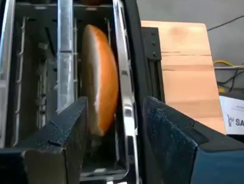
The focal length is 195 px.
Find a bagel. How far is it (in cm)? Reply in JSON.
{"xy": [102, 86], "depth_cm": 15.8}
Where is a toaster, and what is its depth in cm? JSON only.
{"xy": [60, 56], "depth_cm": 16.8}
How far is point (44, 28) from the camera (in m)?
0.21
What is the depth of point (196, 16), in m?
1.39
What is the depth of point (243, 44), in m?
1.38
